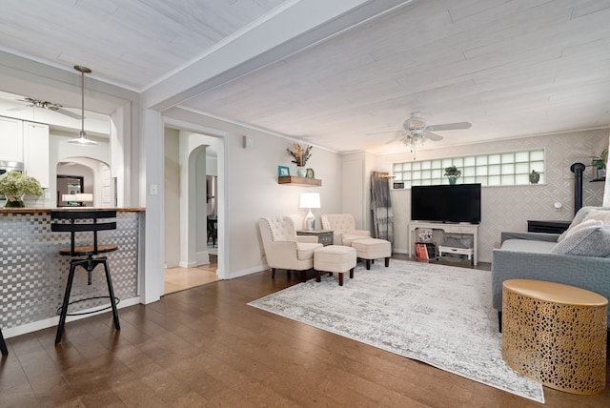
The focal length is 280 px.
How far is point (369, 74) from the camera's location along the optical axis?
274 cm

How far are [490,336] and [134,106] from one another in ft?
13.8

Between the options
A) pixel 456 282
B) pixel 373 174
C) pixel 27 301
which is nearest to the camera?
pixel 27 301

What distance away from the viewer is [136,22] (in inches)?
77.7

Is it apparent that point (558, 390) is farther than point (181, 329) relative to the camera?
No

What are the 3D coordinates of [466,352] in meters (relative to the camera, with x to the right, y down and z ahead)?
(1.20, 1.11, 2.07)

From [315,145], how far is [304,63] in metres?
3.42

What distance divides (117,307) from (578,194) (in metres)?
6.72

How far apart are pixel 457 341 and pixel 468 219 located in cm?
379

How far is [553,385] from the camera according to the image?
1.69 meters

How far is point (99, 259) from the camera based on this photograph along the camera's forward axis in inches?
97.3

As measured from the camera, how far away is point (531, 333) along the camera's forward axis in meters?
1.77

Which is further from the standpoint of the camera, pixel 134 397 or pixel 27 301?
pixel 27 301

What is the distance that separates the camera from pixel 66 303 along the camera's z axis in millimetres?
2287

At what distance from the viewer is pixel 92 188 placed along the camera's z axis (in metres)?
7.53

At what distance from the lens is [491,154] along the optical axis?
5.53 m

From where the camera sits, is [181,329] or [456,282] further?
[456,282]

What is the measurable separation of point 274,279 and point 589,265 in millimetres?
3332

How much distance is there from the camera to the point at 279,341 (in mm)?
2256

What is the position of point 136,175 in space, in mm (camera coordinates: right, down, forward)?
(-1934, -323, 3191)

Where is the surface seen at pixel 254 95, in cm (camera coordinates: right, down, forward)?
(-59, -128, 328)

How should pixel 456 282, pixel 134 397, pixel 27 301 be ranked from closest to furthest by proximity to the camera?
pixel 134 397 → pixel 27 301 → pixel 456 282

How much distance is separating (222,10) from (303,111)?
2045mm
